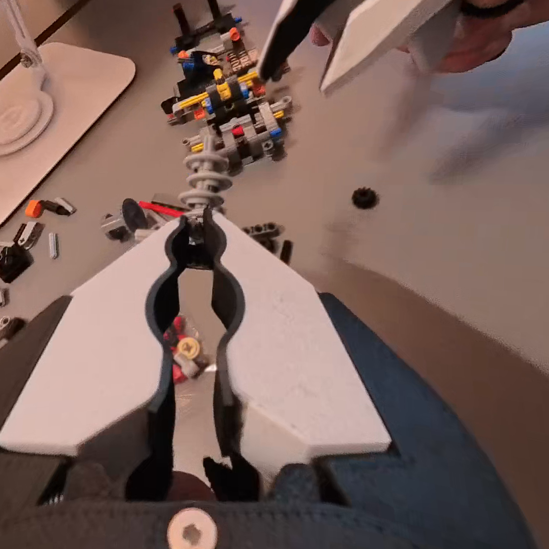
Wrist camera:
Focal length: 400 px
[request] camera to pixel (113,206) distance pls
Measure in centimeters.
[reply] Close to 28.7 centimeters.
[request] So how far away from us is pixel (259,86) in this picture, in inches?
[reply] Its depth is about 12.0 inches.
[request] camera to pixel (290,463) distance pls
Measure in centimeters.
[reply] 6.6 centimeters or so.
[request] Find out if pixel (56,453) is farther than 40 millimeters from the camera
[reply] Yes
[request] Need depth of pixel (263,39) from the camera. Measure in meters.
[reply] The depth is 0.347 meters.
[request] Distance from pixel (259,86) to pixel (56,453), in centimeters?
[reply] It's about 30.3 centimeters.
